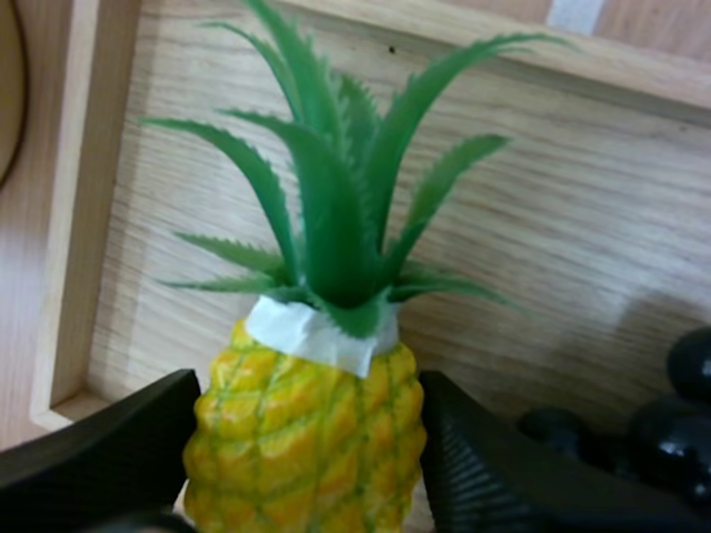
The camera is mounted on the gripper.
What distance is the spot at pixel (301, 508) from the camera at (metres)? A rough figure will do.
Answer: 0.08 m
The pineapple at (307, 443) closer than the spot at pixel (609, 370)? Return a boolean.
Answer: True
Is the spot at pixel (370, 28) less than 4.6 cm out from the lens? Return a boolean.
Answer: False
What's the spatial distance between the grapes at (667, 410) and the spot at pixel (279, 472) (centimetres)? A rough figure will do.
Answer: 8 cm
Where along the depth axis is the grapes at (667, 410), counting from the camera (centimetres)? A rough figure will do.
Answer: 9 cm
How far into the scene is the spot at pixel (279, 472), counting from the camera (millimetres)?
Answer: 79 mm
